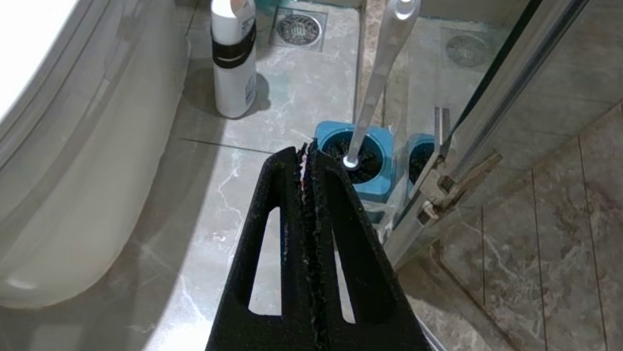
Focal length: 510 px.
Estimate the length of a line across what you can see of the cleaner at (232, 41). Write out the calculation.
Physical span ≈ 6.0 cm
Opposite edges: (212, 42), (255, 41)
Apparent span = √((255 - 212)² + (42 - 41)²) = 43 px
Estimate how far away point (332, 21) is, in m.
0.953
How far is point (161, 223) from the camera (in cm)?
74.4
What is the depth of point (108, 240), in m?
0.687
